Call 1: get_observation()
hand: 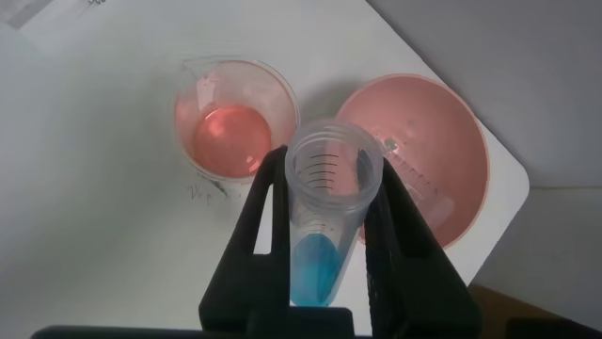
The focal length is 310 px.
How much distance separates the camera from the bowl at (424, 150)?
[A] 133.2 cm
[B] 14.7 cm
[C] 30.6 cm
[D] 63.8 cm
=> [C]
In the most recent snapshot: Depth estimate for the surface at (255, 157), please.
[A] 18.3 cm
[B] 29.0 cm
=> [B]
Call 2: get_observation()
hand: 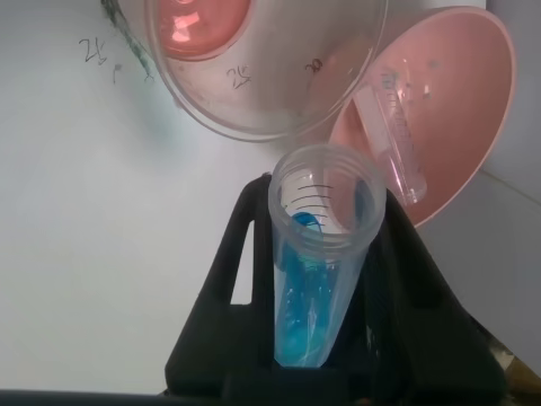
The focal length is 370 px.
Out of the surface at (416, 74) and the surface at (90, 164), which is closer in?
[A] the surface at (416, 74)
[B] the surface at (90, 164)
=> [B]
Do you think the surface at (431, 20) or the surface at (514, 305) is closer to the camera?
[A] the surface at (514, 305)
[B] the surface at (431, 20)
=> [B]
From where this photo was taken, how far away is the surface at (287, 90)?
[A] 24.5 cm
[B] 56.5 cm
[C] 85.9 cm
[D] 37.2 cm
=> [A]
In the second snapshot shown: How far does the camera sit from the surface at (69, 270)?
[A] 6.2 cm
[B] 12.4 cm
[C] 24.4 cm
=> [C]
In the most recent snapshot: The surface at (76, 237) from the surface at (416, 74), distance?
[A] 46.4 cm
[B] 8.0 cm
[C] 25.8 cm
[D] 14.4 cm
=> [C]
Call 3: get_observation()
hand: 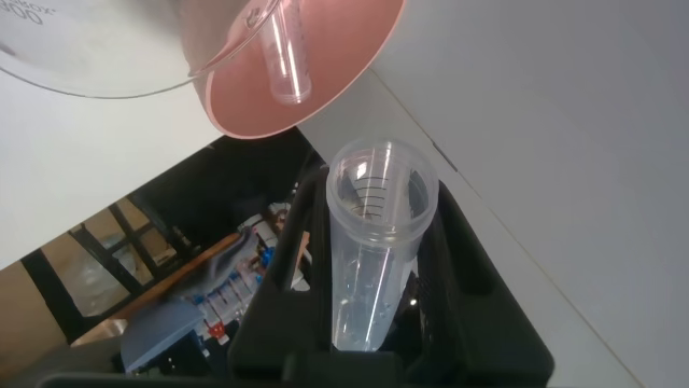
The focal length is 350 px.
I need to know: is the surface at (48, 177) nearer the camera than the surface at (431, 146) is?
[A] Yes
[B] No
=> [A]
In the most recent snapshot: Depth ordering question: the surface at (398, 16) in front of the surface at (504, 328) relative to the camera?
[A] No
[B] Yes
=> [A]
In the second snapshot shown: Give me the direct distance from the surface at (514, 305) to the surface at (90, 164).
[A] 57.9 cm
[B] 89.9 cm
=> [A]
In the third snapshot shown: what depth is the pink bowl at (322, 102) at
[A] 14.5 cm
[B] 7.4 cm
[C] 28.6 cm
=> [C]
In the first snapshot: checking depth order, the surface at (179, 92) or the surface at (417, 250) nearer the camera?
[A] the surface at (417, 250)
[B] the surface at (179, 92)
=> [A]
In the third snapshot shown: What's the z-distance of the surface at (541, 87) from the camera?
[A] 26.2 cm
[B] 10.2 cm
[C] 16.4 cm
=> [A]
